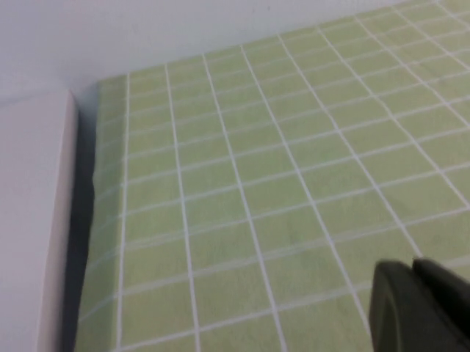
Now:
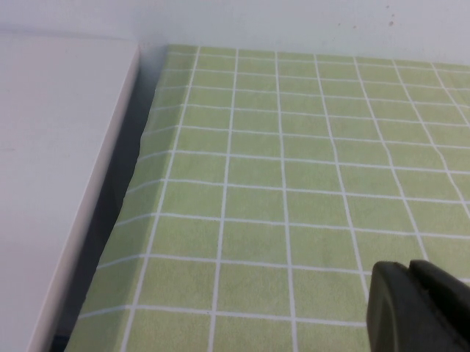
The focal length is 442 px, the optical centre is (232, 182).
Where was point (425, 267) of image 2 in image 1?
on the gripper
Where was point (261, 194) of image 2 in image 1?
[219, 197]
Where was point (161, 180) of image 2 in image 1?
[119, 216]
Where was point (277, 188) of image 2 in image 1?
[233, 187]
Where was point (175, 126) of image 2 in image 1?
[122, 159]
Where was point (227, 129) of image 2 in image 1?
[172, 145]
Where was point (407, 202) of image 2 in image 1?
[360, 158]
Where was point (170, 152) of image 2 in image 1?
[122, 186]
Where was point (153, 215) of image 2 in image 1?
[117, 253]
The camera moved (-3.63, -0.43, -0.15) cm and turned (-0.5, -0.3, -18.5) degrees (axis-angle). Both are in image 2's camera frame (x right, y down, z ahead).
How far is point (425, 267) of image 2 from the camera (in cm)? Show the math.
In image 1: it moves with the camera, so can't triangulate
Estimated depth ~ 10.6 cm
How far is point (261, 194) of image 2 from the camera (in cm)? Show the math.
In image 1: (219, 197)
Lens distortion: small
Without the rotation = (219, 197) rotated by (0.5, 0.3, 18.5) degrees = (218, 189)
Parallax in x = 218 - 261 = -43 px
Pixels from centre = 218 - 232 = -14 px
Depth = (focal length * move right - pixels from centre * move ahead) / parallax = (442 * (-3.63) - (-14) * (-0.15)) / (-43) = (-1604.46 - 2.1) / (-43) = -1606.56 / (-43) = 37.4 cm
